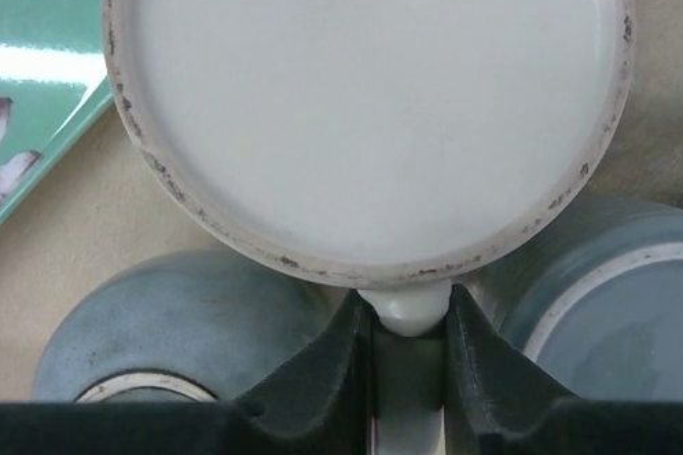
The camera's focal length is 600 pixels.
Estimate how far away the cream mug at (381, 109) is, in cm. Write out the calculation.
Real size ≈ 9.1 cm
Edge pixels: (118, 109), (623, 109)
Size in the image = 623 − 118 = 505 px
Distance from the camera = focal length × real size / size in the image = 600 × 9.1 / 505 = 10.8 cm
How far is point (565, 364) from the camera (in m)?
0.163
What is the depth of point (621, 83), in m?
0.109
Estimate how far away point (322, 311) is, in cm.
19.9
